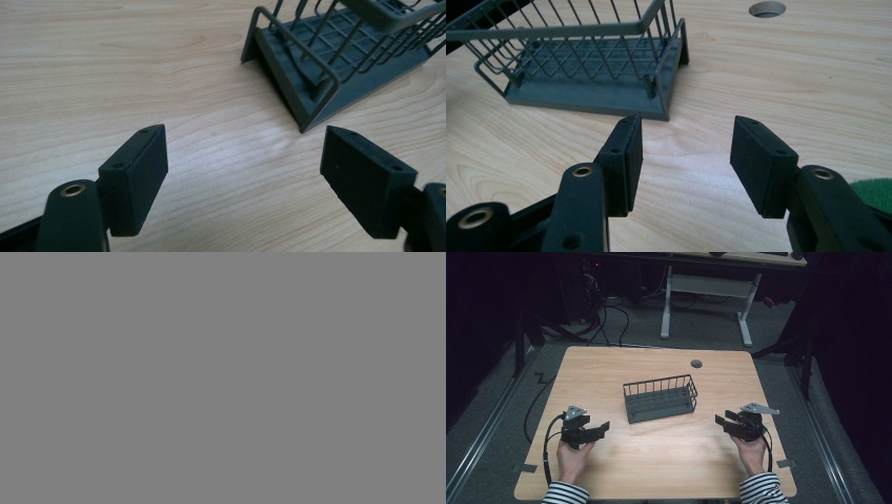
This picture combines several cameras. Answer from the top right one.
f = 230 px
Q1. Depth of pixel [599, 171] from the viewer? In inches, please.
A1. 2.7

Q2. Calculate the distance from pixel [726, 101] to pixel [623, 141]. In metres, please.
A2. 0.170

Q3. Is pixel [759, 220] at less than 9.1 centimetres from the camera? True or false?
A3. False

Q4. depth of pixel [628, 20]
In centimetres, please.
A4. 39.1

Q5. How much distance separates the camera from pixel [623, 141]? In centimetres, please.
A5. 8.3

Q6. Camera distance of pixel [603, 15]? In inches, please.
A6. 16.7

